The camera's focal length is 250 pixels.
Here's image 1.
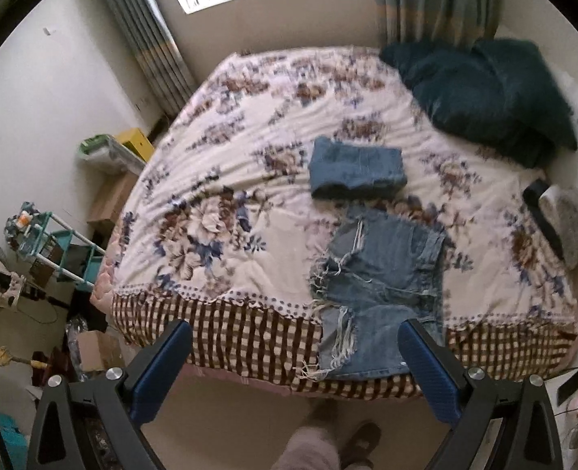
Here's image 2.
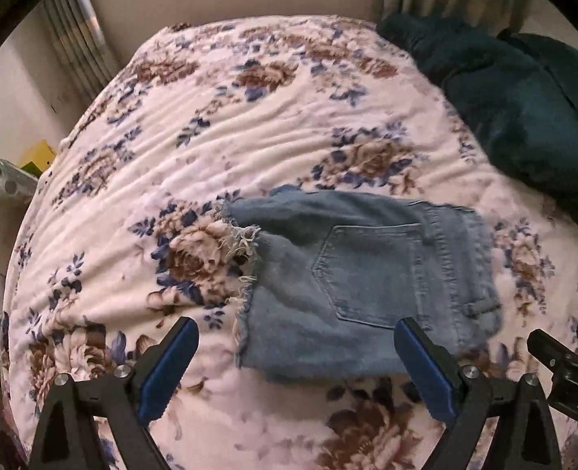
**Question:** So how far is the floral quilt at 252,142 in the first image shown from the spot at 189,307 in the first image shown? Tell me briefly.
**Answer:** My estimate is 63.1 cm.

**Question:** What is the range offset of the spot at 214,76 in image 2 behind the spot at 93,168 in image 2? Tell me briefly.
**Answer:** It's 11.9 cm farther away.

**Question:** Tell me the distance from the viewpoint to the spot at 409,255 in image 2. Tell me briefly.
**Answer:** The spot at 409,255 in image 2 sits about 26.9 cm away.

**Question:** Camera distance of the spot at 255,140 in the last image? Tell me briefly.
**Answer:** Approximately 42.5 cm.

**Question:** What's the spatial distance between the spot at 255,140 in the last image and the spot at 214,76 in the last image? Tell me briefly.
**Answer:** Roughly 30.7 cm.

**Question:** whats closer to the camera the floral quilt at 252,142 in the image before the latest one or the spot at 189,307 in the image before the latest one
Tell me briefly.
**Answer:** The spot at 189,307 in the image before the latest one is the nearer one.

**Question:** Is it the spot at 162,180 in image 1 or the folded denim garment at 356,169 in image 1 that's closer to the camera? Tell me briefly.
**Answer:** The folded denim garment at 356,169 in image 1 is nearer.

